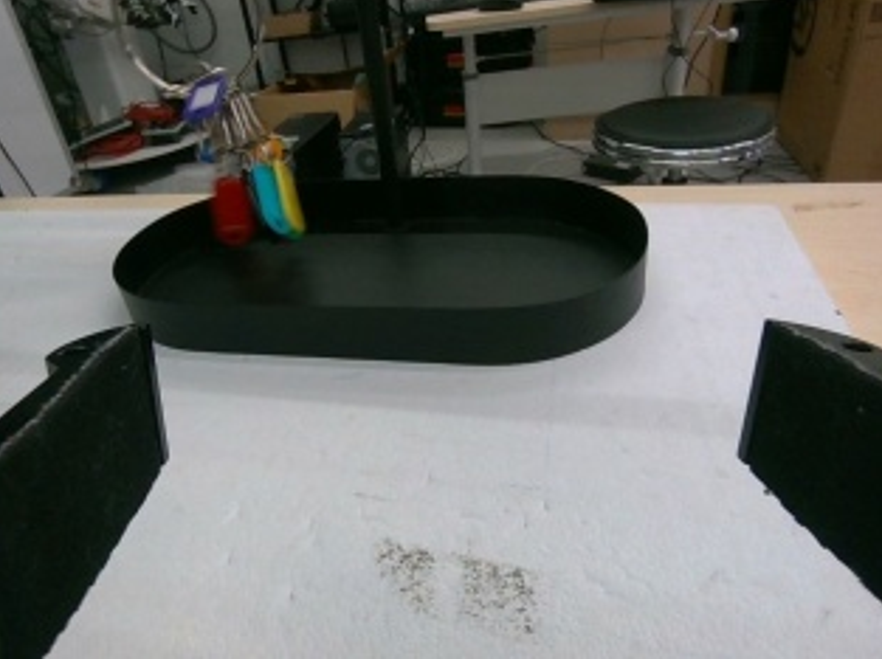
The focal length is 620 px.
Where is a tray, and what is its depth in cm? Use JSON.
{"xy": [395, 314], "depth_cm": 27.2}
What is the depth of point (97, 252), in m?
0.446
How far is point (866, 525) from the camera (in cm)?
6.5
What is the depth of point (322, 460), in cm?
23.9
